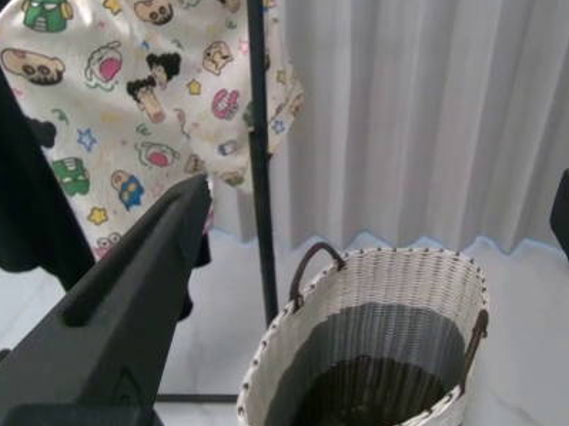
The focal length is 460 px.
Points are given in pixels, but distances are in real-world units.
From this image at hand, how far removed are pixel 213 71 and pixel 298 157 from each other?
812 millimetres

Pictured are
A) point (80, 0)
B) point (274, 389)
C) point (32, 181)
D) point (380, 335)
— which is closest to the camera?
point (80, 0)

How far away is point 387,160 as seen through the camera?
1480 mm

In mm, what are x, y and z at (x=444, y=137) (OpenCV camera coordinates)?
(506, -240, 1399)

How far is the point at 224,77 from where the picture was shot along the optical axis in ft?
2.207

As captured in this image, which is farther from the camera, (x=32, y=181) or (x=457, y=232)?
(x=457, y=232)

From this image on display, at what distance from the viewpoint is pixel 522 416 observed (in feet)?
3.447

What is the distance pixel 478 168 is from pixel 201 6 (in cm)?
108.8

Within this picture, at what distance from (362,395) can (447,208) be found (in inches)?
30.59

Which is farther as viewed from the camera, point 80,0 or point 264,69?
point 264,69

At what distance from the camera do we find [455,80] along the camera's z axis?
1282 mm

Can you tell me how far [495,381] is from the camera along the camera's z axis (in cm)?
113.2

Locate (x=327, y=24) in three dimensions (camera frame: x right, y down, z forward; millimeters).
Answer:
(118, -517, 1238)

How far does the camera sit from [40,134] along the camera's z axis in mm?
540

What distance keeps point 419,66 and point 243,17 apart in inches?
30.03

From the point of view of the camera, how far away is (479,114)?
130.3 centimetres

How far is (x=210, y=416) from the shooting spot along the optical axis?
1110mm

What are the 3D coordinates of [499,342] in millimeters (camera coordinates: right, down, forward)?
(602, 364, 1228)

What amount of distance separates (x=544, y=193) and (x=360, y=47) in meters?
0.796

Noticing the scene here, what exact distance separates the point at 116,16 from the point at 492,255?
1373mm

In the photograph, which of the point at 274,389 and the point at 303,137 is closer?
the point at 274,389

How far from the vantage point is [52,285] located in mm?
1497

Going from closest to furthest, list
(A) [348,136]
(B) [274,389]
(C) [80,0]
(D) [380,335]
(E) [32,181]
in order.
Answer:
(C) [80,0], (E) [32,181], (B) [274,389], (D) [380,335], (A) [348,136]
